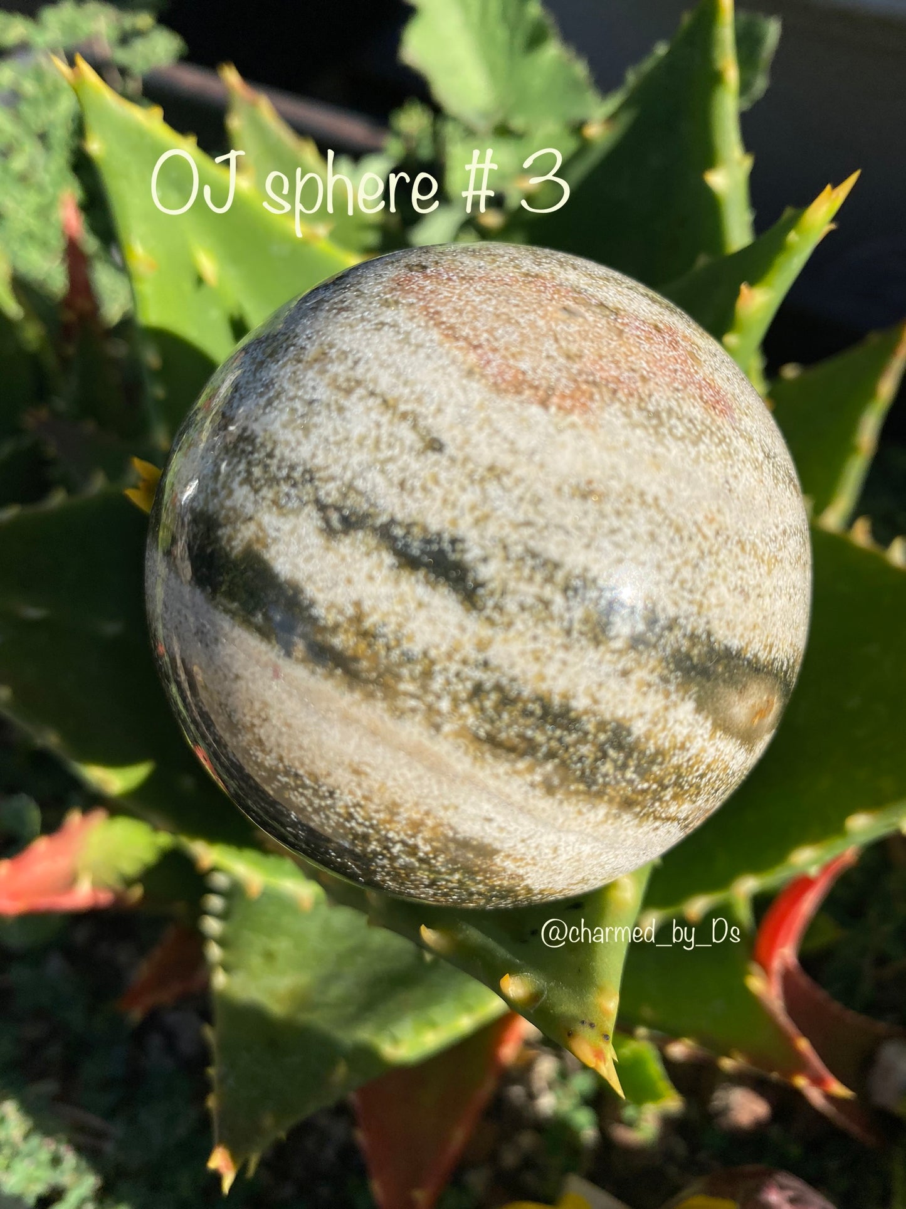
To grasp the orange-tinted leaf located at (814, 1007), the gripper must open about 1.6 cm.
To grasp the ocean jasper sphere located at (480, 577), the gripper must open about 5.7 cm.
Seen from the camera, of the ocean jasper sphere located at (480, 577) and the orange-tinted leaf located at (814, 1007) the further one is the orange-tinted leaf.
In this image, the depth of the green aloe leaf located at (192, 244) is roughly 15.4 cm.
